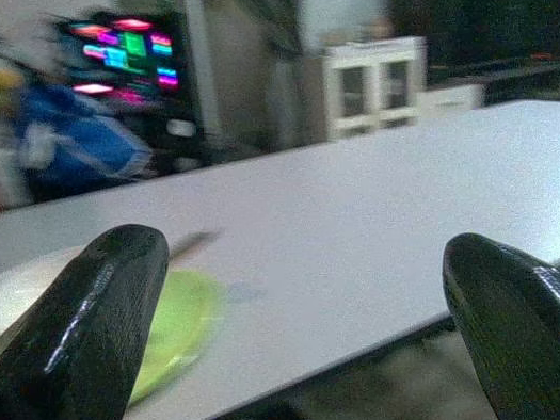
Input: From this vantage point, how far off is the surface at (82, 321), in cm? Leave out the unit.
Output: 6.3
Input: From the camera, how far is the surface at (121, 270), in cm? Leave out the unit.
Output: 7.4
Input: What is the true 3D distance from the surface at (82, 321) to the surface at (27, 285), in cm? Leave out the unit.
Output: 37.1
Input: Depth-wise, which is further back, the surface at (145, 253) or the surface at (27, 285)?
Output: surface at (27, 285)
